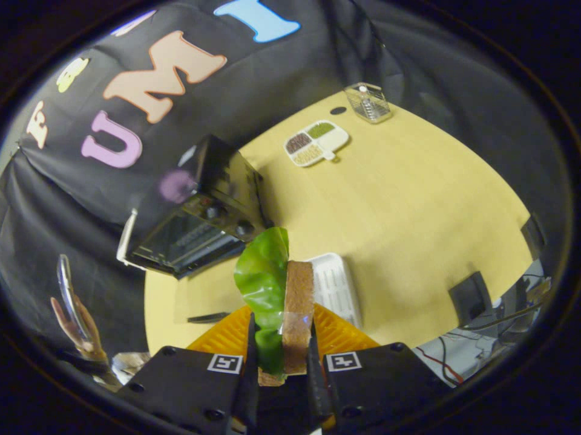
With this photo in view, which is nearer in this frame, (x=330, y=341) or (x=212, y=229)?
(x=330, y=341)

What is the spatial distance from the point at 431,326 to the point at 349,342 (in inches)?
8.87

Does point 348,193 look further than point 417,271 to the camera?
Yes

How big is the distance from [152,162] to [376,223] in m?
0.834

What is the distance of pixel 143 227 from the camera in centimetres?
34.3

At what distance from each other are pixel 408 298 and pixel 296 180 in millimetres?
370

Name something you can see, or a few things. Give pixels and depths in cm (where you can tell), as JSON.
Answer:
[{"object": "pale handle", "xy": [126, 238]}, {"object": "sandwich", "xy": [296, 309], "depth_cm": 9.7}, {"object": "black toaster oven", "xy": [201, 218], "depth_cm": 31.0}, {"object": "green lettuce leaf", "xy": [262, 274], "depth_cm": 11.2}, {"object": "orange ridged tray", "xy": [336, 336], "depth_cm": 8.6}, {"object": "wooden table", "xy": [405, 200], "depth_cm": 30.7}]

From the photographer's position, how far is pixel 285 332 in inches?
3.48

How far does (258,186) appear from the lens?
0.462m

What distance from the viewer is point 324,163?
17.51 inches

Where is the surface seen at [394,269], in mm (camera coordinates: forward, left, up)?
(263, -159, -89)

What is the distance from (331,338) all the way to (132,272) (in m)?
1.082

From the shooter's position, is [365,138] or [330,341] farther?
[365,138]

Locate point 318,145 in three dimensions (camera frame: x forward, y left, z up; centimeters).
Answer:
(46.2, -7.1, 20.5)

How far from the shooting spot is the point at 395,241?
0.932 feet

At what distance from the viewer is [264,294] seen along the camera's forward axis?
108 millimetres

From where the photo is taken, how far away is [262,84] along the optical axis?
50.5 cm

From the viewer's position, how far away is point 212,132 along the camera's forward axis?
623 mm
